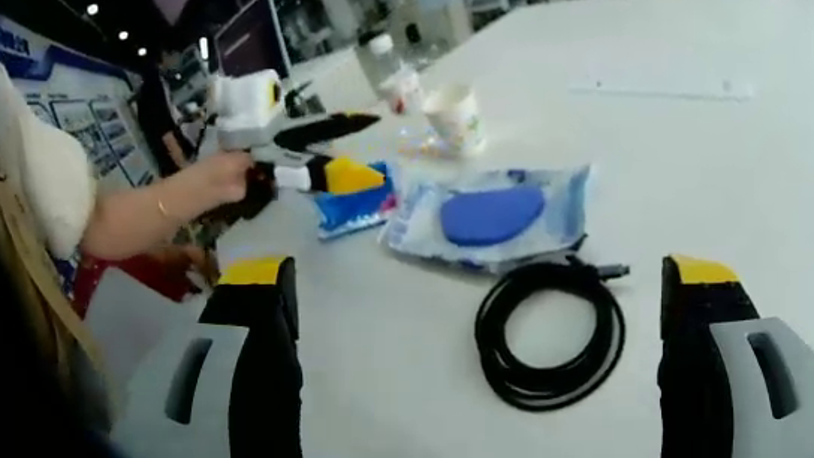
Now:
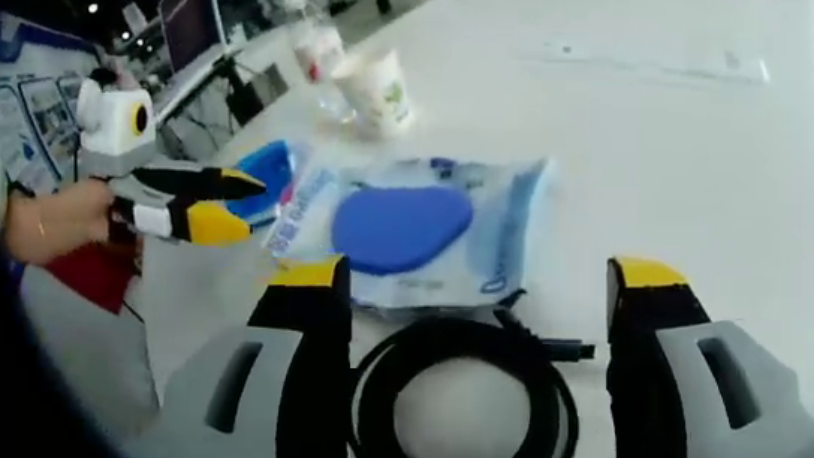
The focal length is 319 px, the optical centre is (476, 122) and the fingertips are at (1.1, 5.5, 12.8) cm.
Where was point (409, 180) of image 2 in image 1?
[493, 185]
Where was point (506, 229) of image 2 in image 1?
[570, 207]
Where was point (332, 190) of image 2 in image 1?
[431, 197]
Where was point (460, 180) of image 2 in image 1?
[532, 181]
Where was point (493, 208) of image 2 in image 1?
[558, 197]
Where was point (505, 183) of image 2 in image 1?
[564, 181]
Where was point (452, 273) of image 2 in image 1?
[538, 236]
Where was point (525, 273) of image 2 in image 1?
[585, 228]
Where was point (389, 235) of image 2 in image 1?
[488, 220]
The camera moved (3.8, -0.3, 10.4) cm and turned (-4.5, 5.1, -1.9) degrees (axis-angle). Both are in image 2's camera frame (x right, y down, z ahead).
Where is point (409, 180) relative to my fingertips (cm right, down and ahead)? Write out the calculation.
In image 1: (493, 185)
Lens distortion: small
Corrected for the turn = (493, 185) rotated by (4.5, -5.1, 1.9) degrees = (463, 159)
Shift in x = 463 − 409 = 54 px
Pixels from centre = 463 − 476 = -13 px
Depth = (focal length × move right − pixels from centre × move ahead) ÷ shift = (319 × 3.8 − (-13) × 10.4) ÷ 54 = (1212.2 − (-135.2)) ÷ 54 = 1347.4 ÷ 54 = 25.0 cm
Right of the camera ≈ -5.4 cm
Down from the camera ≈ 4.6 cm
Offset = (right, down, depth) − fingertips = (-5.4, 4.6, 25.0) − (1.1, 5.5, 12.8) = (-6.5, -0.9, 12.2) cm
Between the fingers? no
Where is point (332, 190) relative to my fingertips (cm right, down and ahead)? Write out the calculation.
In image 1: (431, 197)
Lens distortion: too large to triangulate
Depth by eye ≈ 24.7 cm
Right of the camera ≈ -12.2 cm
Down from the camera ≈ 5.8 cm
Offset = (right, down, depth) − fingertips = (-12.2, 5.8, 24.7) − (1.1, 5.5, 12.8) = (-13.3, 0.3, 11.9) cm
Between the fingers? no
